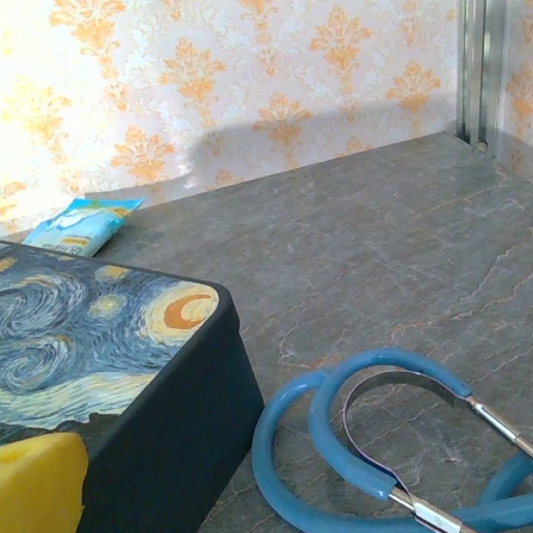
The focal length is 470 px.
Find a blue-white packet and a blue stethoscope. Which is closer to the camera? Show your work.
Blue-white packet: pixel (79, 231), depth ≈ 38.0 cm
Blue stethoscope: pixel (497, 513), depth ≈ 15.1 cm
Compare the depths: 15.1 < 38.0
Answer: blue stethoscope
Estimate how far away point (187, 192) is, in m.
0.480
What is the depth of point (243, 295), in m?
0.305
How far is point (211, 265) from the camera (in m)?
0.341
